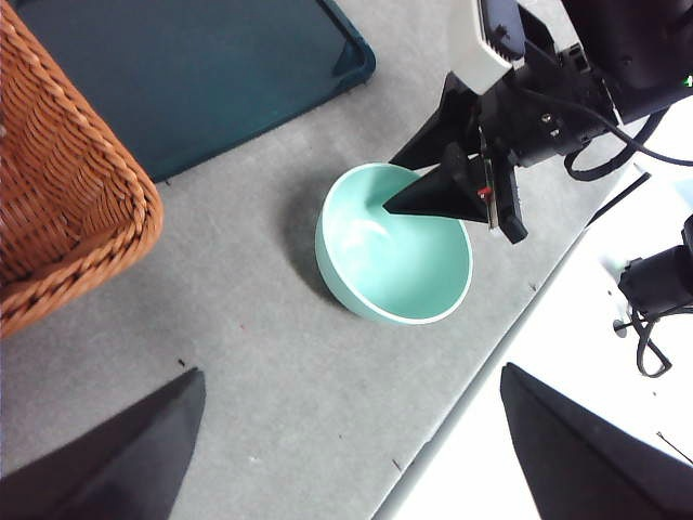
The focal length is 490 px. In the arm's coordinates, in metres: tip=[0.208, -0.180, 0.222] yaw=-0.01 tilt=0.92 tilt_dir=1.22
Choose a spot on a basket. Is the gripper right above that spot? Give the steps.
Basket: at (55, 195)
Going straight down, the gripper lands at: (220, 461)
Offset right in the image ≈ -0.114 m
Offset up in the image ≈ 0.136 m
Image right, in the arm's axes = (cos(yaw), sin(yaw)) = (cos(-0.01), sin(-0.01)) = (1.000, -0.010)
Image up, in the arm's axes = (-sin(yaw), cos(yaw)) = (0.010, 1.000)
Move = offset right × image right + offset up × image up = -0.114 × (1.000, -0.010) + 0.136 × (0.010, 1.000) = (-0.113, 0.137) m
New position = tip + move = (0.208, -0.180) + (-0.113, 0.137) = (0.095, -0.043) m
Length of the move = √((-0.113)² + 0.137²) = 0.178 m
Lined up (within 0.02 m)? 0.178 ≥ 0.02, so no
